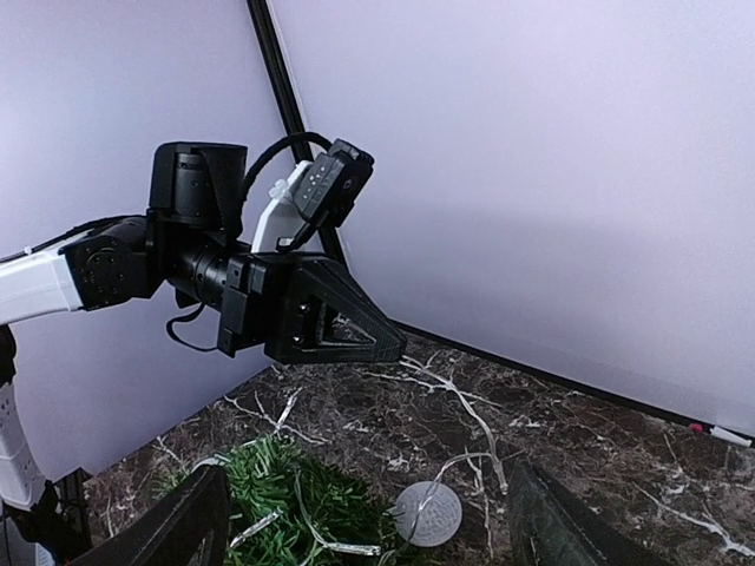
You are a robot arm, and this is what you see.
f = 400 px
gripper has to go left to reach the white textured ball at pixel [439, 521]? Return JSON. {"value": false}
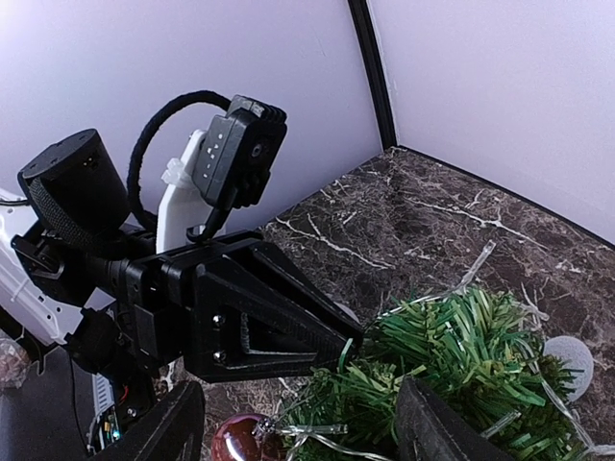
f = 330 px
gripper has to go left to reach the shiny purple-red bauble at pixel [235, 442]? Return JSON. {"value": true}
